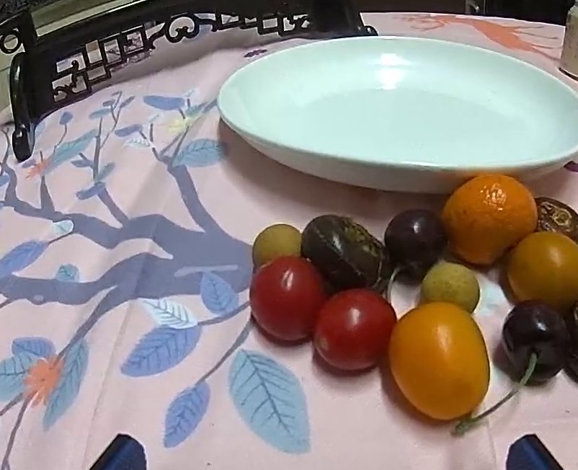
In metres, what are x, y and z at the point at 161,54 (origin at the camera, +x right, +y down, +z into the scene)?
(-0.161, -0.233, 0.514)

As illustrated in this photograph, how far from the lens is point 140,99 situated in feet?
1.270

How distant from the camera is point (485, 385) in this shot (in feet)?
0.422

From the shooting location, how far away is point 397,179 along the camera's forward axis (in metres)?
0.202

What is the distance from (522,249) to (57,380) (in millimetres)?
209

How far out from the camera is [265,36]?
1.648ft

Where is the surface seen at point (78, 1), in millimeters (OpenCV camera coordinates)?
(-590, -679, 1022)

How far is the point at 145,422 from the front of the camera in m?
0.150

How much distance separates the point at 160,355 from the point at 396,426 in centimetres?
9.8

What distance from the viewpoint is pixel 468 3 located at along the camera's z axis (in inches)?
40.58

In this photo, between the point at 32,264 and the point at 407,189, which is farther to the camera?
the point at 32,264

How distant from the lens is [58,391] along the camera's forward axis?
0.163m

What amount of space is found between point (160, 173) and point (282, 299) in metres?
0.151

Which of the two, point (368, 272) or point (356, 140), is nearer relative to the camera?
point (368, 272)

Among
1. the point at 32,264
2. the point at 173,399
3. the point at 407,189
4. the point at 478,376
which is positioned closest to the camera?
the point at 478,376

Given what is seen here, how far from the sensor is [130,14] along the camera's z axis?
40.4 cm

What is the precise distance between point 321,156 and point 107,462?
0.158m
